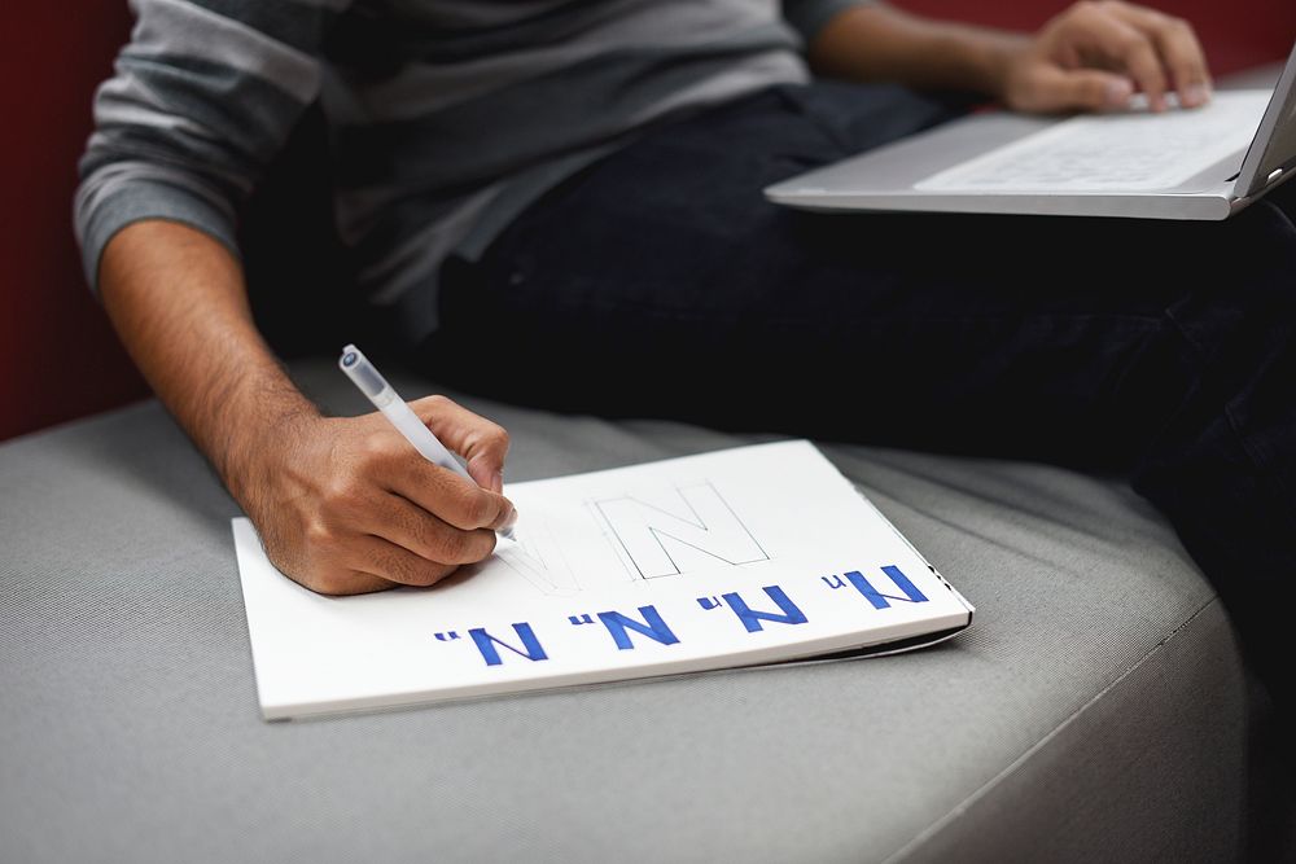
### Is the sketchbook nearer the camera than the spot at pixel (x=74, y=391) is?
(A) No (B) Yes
B

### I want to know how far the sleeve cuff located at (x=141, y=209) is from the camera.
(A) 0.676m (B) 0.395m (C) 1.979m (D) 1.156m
D

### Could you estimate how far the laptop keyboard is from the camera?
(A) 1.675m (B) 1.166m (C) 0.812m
B

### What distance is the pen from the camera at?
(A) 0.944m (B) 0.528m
A

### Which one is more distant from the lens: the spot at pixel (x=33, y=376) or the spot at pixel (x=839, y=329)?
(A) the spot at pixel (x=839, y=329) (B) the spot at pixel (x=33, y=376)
B

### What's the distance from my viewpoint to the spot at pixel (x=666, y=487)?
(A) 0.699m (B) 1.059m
B

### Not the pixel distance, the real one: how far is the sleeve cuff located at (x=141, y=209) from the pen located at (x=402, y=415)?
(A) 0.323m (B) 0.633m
A

